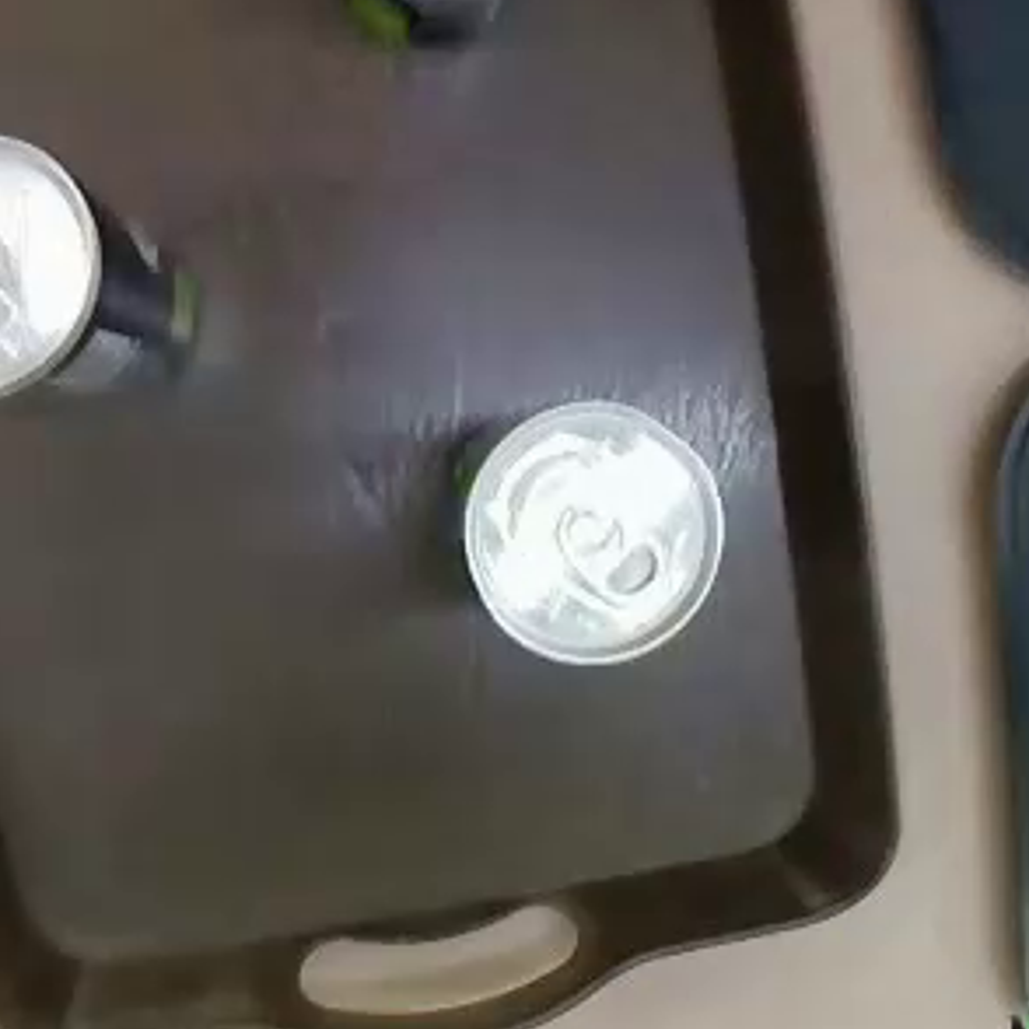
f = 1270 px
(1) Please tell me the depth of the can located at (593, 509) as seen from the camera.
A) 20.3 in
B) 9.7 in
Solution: B) 9.7 in
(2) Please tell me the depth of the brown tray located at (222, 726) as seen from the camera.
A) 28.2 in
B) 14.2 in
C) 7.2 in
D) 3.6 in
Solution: B) 14.2 in
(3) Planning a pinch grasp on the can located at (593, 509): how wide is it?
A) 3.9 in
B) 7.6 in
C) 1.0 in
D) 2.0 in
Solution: D) 2.0 in
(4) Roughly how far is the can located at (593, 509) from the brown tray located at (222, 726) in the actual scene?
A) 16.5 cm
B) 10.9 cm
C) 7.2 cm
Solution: A) 16.5 cm
